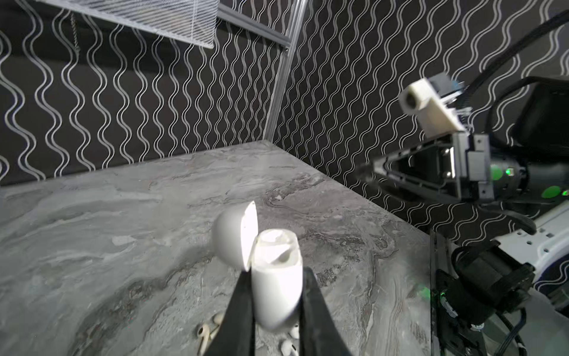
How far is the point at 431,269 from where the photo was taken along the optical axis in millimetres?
489

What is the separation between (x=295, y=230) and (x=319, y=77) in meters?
0.581

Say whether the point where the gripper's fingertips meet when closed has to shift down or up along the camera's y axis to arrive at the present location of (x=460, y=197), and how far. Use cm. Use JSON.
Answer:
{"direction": "up", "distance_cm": 2.3}

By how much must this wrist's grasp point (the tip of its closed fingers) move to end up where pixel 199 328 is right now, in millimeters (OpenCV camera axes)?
(-108, 153, 174)

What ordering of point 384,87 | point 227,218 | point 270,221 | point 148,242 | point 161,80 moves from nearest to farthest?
point 227,218, point 148,242, point 270,221, point 161,80, point 384,87

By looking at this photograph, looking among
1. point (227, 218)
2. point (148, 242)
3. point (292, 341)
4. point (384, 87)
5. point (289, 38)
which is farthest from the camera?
point (289, 38)

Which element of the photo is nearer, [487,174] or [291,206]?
[487,174]

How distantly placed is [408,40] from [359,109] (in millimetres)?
226

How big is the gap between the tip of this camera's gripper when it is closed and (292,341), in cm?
26.7

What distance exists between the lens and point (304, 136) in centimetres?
88.7

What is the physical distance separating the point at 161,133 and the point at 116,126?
4.29 inches

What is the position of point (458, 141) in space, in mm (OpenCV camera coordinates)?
(172, -22, 190)

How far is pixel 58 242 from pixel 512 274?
2.362 ft

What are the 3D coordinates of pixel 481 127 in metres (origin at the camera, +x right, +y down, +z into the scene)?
(0.544, -0.097, 0.535)

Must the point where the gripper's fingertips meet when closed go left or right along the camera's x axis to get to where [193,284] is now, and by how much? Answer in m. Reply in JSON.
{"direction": "left", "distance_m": 0.135}

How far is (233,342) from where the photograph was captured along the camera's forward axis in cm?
6.1

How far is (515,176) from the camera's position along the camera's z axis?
20.3cm

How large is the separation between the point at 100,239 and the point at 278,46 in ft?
2.629

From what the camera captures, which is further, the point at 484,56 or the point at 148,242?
the point at 484,56

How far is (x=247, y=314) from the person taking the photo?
7.2cm

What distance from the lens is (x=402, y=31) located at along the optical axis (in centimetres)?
60.0

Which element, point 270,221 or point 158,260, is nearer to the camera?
point 158,260

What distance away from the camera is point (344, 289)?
0.380 m

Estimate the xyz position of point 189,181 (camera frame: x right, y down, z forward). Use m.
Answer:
(-0.239, 0.036, 0.528)

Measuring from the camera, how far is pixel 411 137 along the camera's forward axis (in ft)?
2.095

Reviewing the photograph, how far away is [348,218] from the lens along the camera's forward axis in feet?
1.928

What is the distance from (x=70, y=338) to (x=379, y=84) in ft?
2.775
